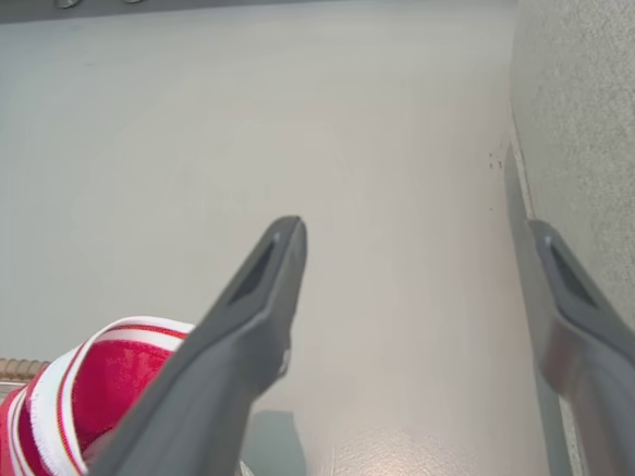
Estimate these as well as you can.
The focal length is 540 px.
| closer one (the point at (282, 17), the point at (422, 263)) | The point at (422, 263). |
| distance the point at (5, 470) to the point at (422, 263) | 326 mm. |
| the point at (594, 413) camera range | 69 mm. |
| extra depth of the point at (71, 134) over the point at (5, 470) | 379 mm. |
